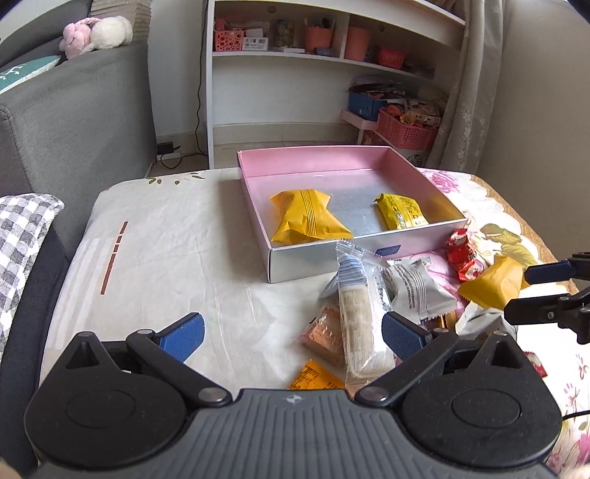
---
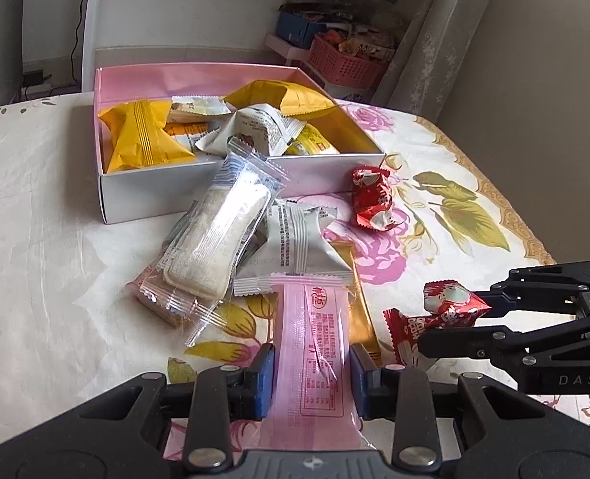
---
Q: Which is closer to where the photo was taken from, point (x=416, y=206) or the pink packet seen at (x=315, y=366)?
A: The pink packet seen at (x=315, y=366) is in front.
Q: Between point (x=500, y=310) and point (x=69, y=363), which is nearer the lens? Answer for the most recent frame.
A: Point (x=69, y=363) is closest.
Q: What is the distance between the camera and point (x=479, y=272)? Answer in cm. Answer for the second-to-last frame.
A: 28.5 centimeters.
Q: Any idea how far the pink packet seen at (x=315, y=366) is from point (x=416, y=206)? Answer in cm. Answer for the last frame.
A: Somewhere around 27.7 centimeters.
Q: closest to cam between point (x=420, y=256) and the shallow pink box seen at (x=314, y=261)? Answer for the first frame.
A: Closer: the shallow pink box seen at (x=314, y=261)
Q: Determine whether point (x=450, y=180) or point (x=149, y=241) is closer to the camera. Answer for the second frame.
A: Closer: point (x=149, y=241)
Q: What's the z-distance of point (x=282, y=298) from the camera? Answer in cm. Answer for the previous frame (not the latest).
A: 24.8 centimeters, roughly.
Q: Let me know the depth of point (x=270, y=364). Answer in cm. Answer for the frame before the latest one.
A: Looks like 20.3 centimeters.
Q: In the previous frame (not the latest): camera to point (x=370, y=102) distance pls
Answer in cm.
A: I'd say 100.9 centimeters.
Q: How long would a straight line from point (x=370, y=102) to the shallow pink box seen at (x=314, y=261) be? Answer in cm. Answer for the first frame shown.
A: It comes to 103.5 centimeters.
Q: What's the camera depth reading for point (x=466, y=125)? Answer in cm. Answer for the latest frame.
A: Roughly 97.8 centimeters.
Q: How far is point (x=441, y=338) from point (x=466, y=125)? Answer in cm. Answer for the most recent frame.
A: It's about 100.0 centimeters.
